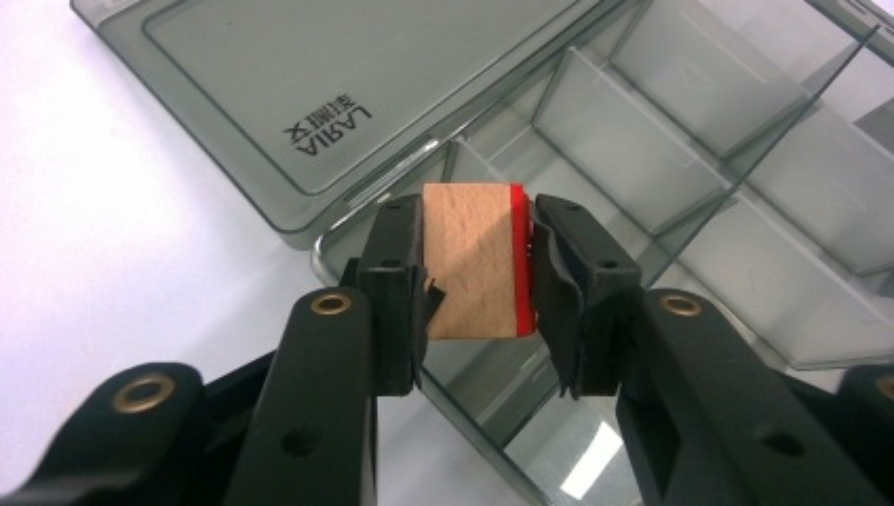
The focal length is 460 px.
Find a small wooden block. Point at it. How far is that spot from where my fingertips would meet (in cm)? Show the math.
Where the fingertips would meet: pixel (488, 279), depth ≈ 11.2 cm
Small wooden block: pixel (471, 260), depth ≈ 9.2 cm
Ahead = object depth − fingertip depth = 9.2 − 11.2 = -2.0 cm
Right of the fingertips ≈ -0.5 cm
Down from the fingertips ≈ -0.5 cm
Total distance = √(ahead² + right² + down²) = √((-2.0)² + (-0.5)² + (-0.5)²) = 2.1 cm
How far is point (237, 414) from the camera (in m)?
0.066
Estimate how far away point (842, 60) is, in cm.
15.2
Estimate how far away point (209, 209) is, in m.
0.151
